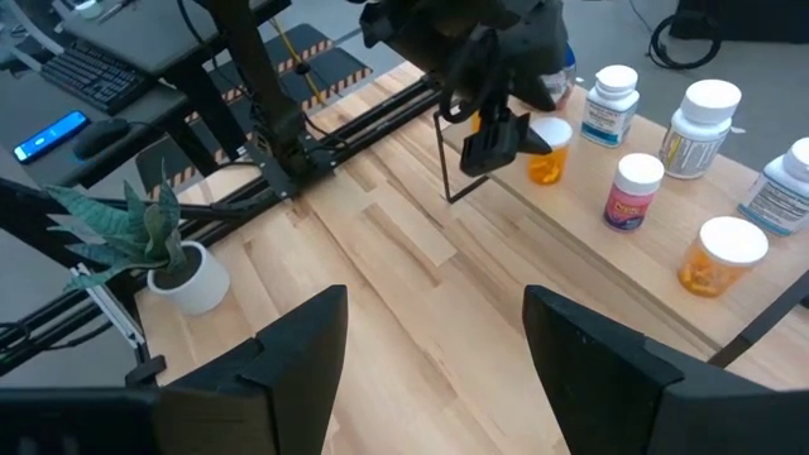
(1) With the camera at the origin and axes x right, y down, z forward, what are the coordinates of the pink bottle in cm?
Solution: 21.6, -5.0, 36.9
